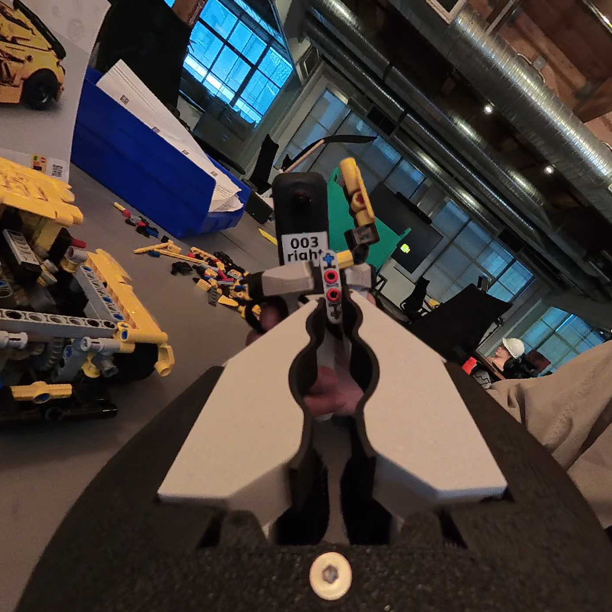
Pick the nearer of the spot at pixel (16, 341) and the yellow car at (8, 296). the spot at pixel (16, 341)
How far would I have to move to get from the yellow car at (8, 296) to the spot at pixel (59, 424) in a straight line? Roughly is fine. 0.07 m
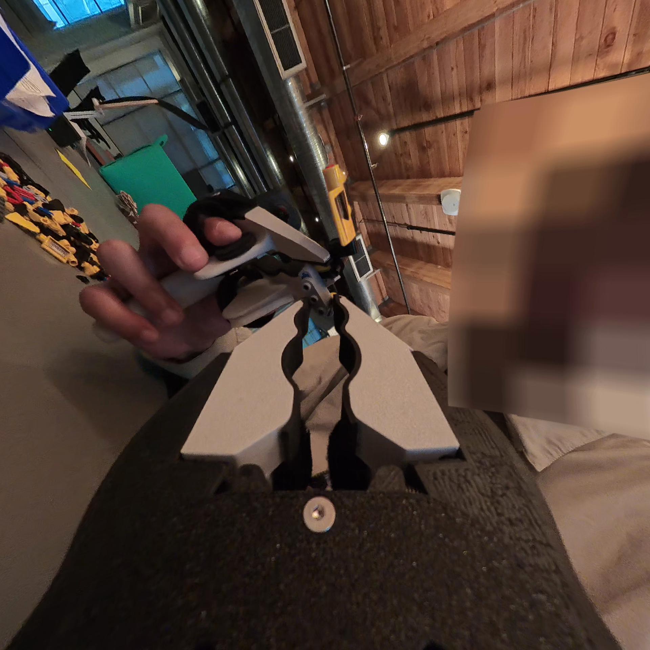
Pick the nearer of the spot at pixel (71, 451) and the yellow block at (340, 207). the yellow block at (340, 207)
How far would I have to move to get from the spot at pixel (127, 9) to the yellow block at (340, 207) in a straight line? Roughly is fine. 7.41 m
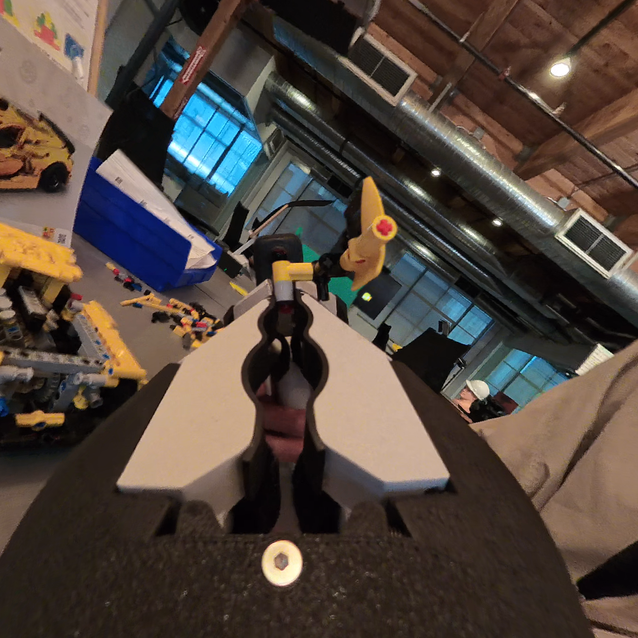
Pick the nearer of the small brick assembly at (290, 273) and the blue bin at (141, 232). the small brick assembly
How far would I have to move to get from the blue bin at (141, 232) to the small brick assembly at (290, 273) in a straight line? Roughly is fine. 0.46 m
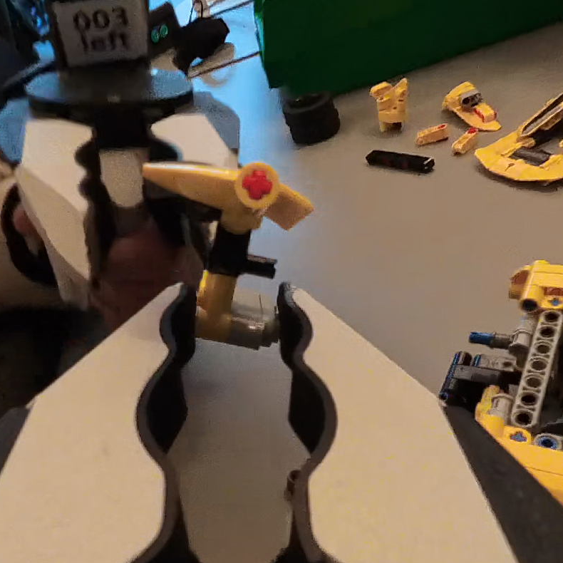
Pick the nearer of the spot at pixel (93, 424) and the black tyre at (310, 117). the spot at pixel (93, 424)
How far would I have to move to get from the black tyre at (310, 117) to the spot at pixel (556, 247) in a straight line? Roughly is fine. 0.25 m
